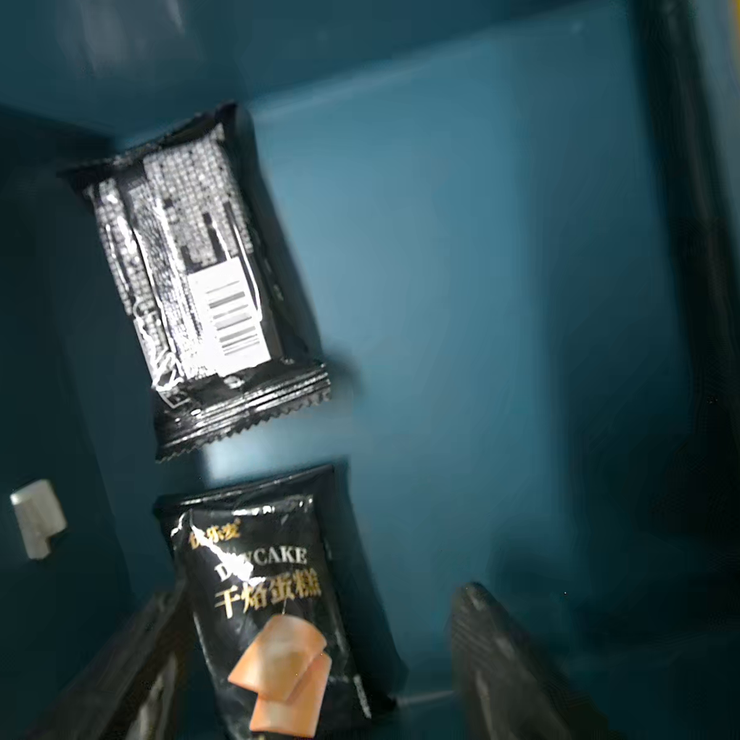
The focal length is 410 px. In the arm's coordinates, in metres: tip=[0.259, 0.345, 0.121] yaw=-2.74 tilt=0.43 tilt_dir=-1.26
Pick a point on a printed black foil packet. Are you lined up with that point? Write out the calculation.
Printed black foil packet: at (285, 615)
Going straight down, the gripper lands at: (320, 555)
Gap right in the picture: about -0.010 m
Gap up in the picture: about -0.016 m
Picture right, in the arm's axes = (cos(yaw), sin(yaw)) = (cos(-2.74), sin(-2.74)) = (-0.920, -0.391)
Picture up, in the arm's axes = (-sin(yaw), cos(yaw)) = (0.391, -0.920)
Move = gap right * picture right + gap up * picture up = -0.010 * (-0.920, -0.391) + (-0.016) * (0.391, -0.920) = (0.003, 0.019) m
New position = tip + move = (0.259, 0.345) + (0.003, 0.019) = (0.262, 0.364) m
Length of the move = sqrt(0.003^2 + 0.019^2) = 0.019 m
Lined up (within 0.02 m)? 0.019 < 0.02, so yes
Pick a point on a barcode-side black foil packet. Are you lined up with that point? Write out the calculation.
Barcode-side black foil packet: at (201, 282)
Going straight down, the gripper lands at: (320, 555)
Gap right in the picture: about -0.034 m
Gap up in the picture: about 0.072 m
Picture right, in the arm's axes = (cos(yaw), sin(yaw)) = (cos(-2.74), sin(-2.74)) = (-0.920, -0.391)
Picture up, in the arm's axes = (-sin(yaw), cos(yaw)) = (0.391, -0.920)
Move = gap right * picture right + gap up * picture up = -0.034 * (-0.920, -0.391) + 0.072 * (0.391, -0.920) = (0.059, -0.053) m
New position = tip + move = (0.259, 0.345) + (0.059, -0.053) = (0.318, 0.292) m
Length of the move = sqrt(0.059^2 + (-0.053)^2) = 0.079 m
Lined up (within 0.02 m)? 0.079 >= 0.02, so no
